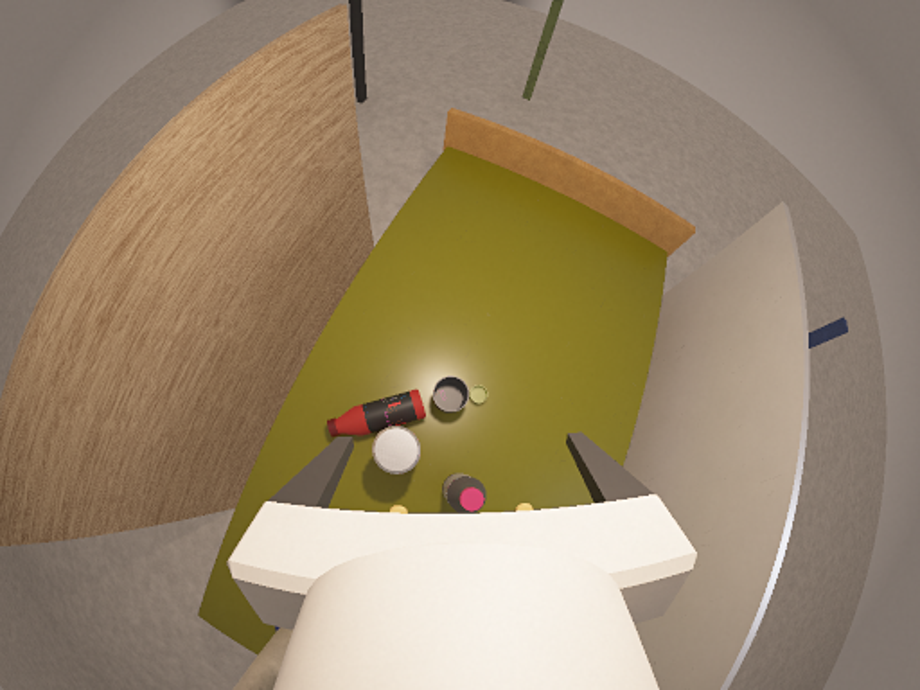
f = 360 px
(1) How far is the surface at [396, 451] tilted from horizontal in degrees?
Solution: 0
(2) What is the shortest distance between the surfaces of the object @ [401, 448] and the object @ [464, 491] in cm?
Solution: 6
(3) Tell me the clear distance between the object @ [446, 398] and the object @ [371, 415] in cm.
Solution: 2
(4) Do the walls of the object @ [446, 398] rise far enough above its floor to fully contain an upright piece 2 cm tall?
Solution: Yes
